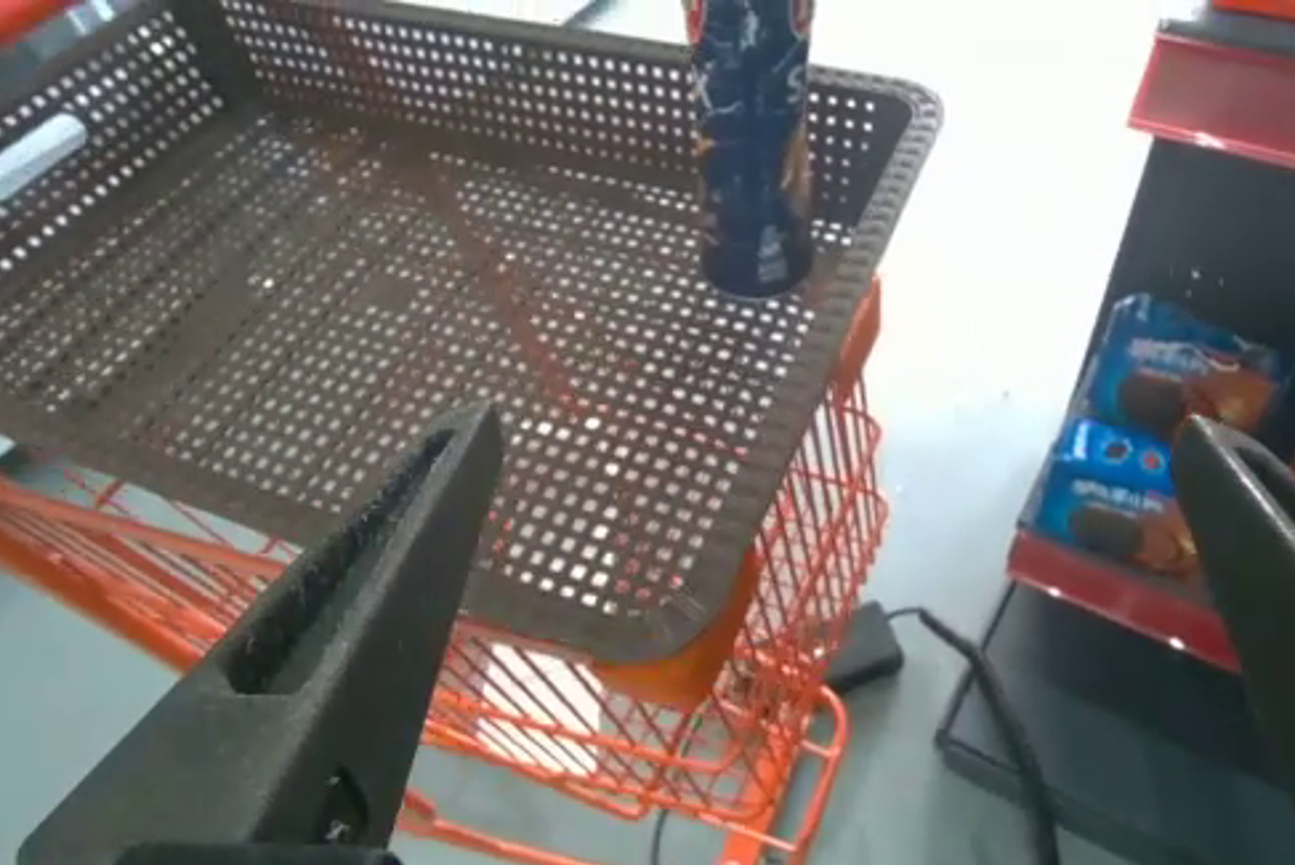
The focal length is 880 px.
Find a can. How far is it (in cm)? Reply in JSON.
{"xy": [761, 230], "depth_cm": 42.7}
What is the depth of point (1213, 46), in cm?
37.3
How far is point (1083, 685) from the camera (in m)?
1.068
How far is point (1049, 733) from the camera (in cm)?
103.3
